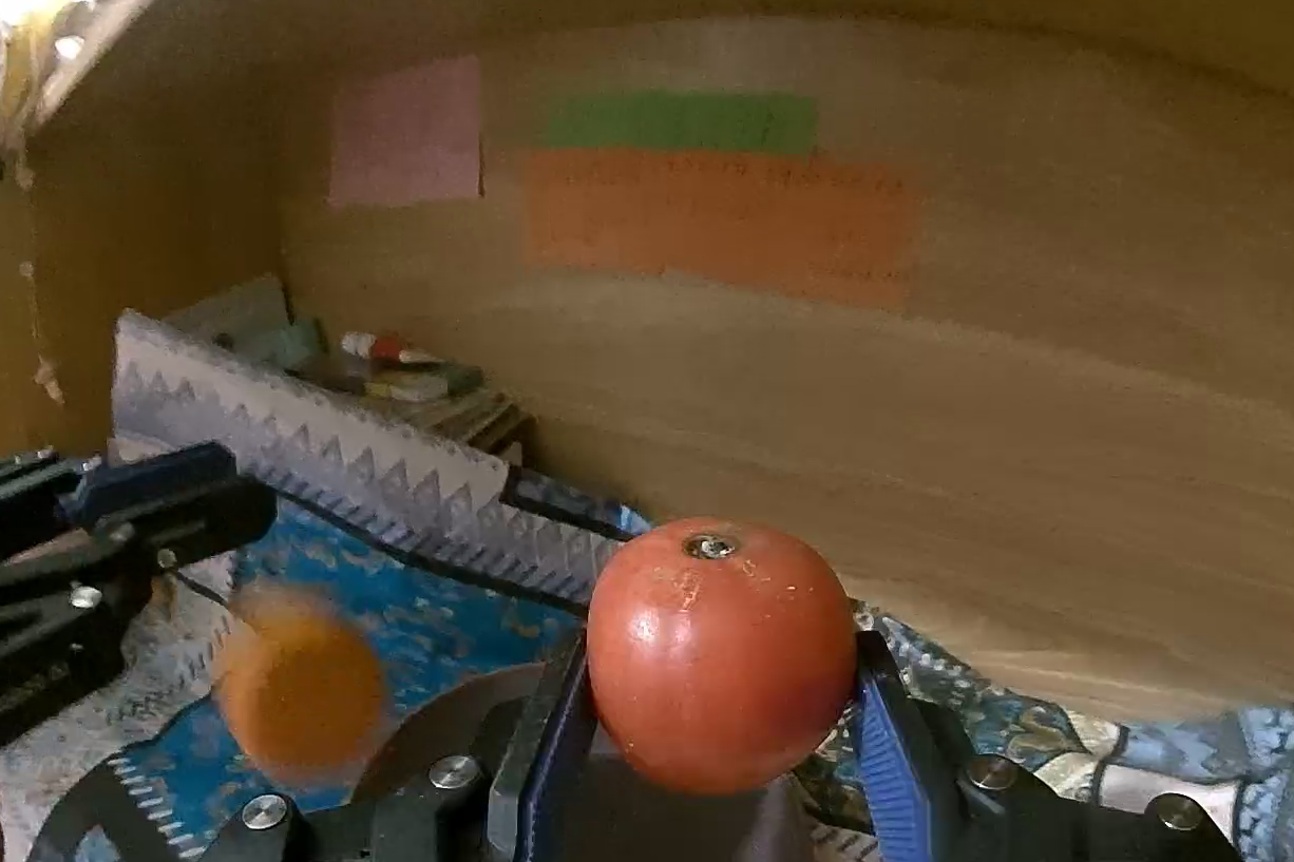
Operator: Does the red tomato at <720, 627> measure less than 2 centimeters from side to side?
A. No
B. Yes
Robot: A.
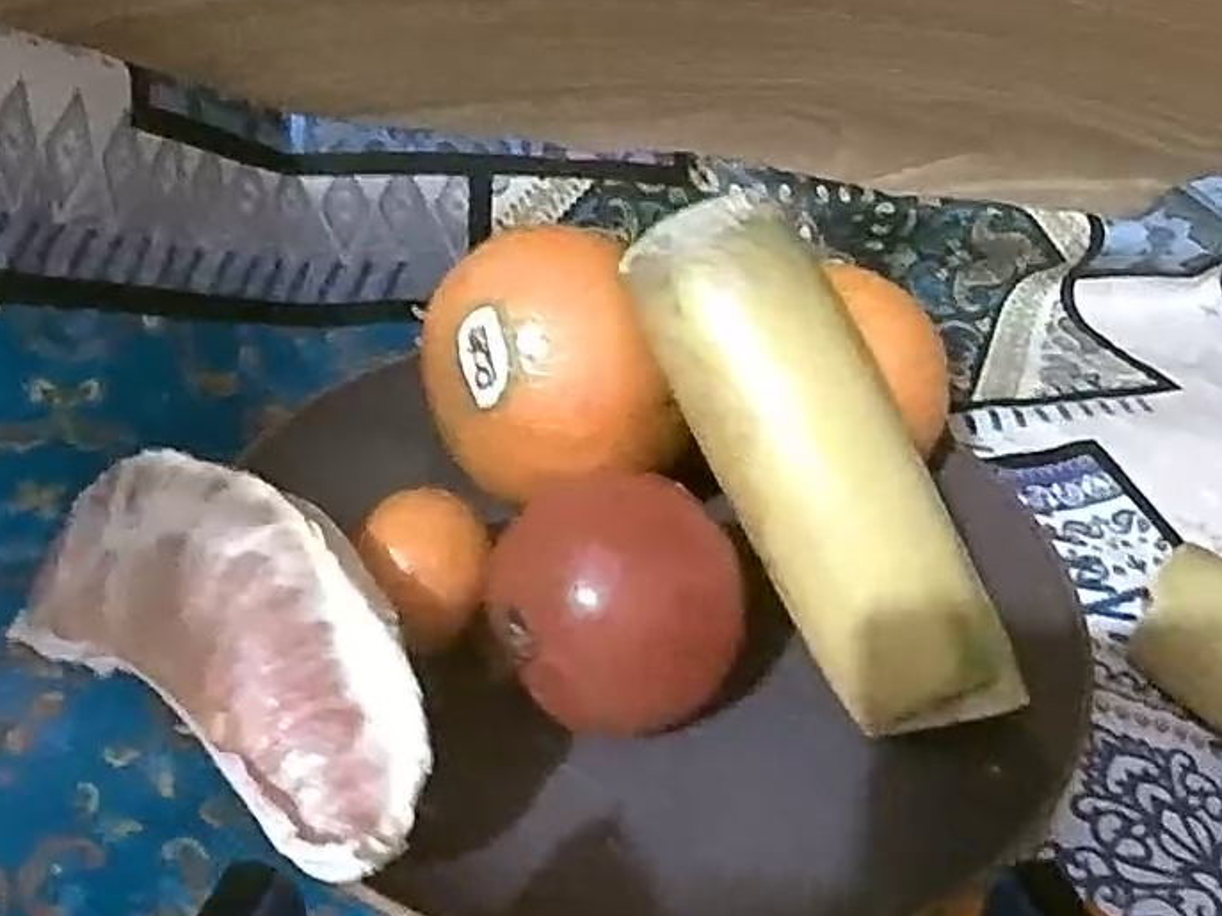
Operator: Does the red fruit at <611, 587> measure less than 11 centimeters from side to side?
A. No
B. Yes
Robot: B.
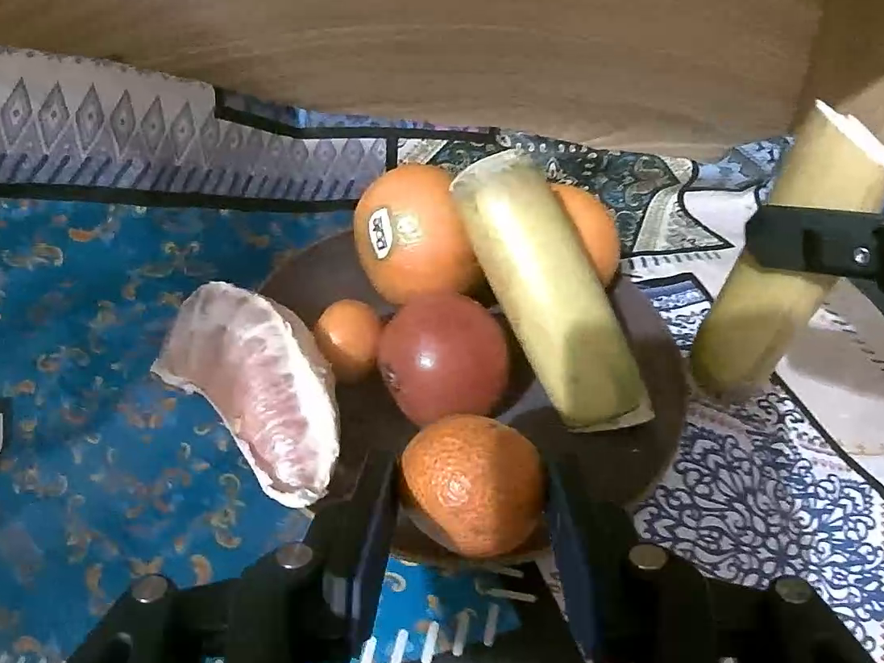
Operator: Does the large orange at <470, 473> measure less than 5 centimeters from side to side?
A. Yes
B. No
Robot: A.
